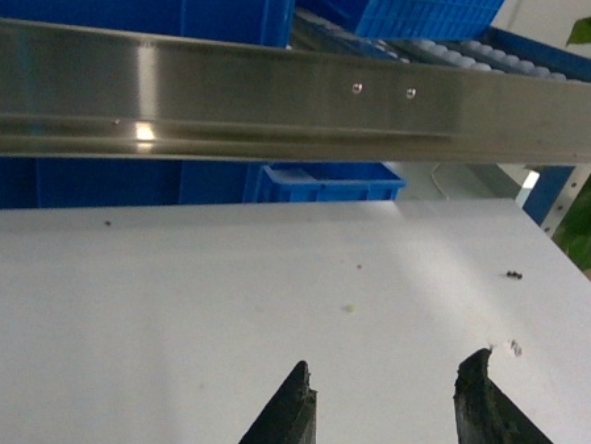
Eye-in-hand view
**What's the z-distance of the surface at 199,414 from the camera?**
0.362 metres.

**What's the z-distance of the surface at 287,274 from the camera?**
0.491 metres.

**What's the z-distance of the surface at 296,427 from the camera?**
0.078 metres.

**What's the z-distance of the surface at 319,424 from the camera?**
0.369 metres.

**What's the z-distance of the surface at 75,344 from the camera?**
0.391 metres.

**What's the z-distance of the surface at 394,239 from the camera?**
0.570 metres.

